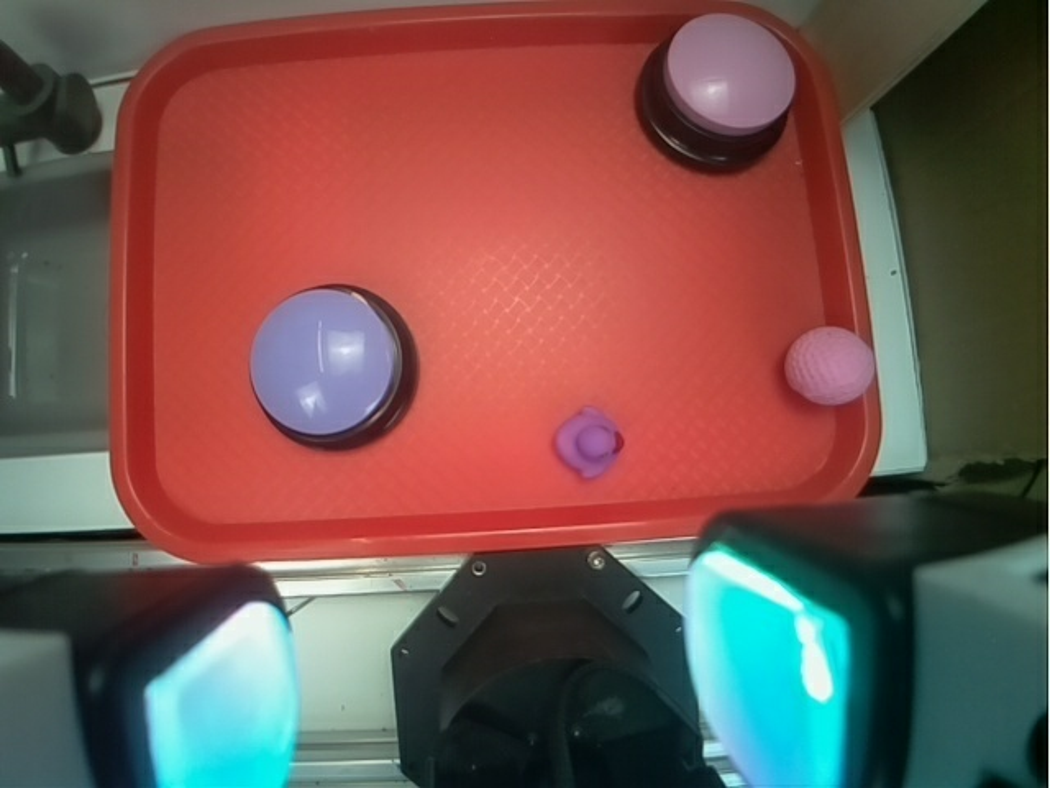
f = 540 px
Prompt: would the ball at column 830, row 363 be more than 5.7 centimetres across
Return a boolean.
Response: false

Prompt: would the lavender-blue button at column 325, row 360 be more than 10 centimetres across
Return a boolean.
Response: false

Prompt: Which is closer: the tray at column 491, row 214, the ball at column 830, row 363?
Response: the ball

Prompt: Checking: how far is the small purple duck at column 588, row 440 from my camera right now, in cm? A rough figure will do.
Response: about 26 centimetres

